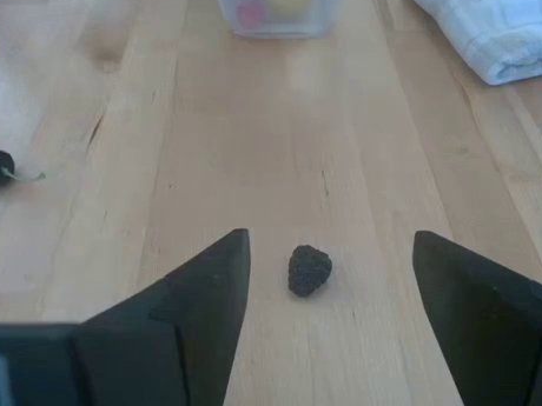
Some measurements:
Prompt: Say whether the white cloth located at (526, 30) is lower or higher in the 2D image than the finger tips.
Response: higher

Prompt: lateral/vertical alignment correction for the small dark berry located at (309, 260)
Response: 0.1 in to the left and 2.0 in down

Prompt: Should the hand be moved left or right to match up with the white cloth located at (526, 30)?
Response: right

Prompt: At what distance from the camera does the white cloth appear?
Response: 11.9 in

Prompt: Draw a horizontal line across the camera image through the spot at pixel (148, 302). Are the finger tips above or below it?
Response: above

